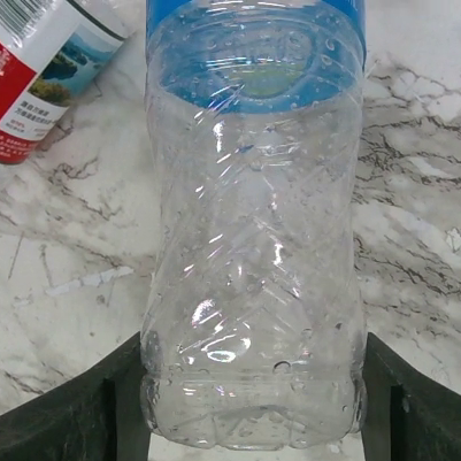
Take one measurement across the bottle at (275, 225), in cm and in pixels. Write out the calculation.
Actual span ~ 4.5 cm
Edge pixels: (162, 225), (351, 225)
Apparent span = 351 - 162 = 189 px
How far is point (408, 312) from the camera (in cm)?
24.6
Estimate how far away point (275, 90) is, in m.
0.115
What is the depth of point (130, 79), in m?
0.273
